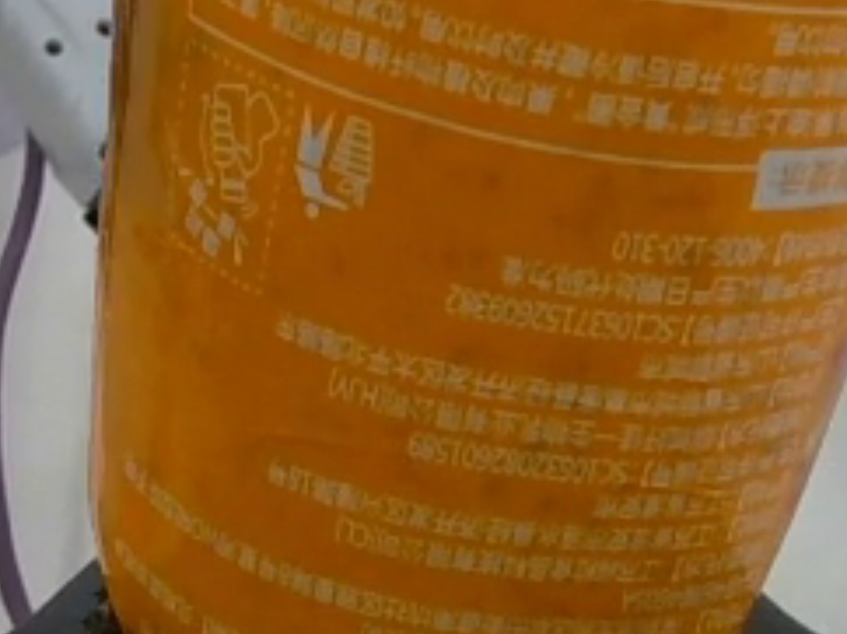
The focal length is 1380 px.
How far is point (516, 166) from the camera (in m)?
0.077
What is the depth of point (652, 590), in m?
0.093
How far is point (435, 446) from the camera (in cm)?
8.5
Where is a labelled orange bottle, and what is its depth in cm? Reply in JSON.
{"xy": [547, 50], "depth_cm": 7.3}
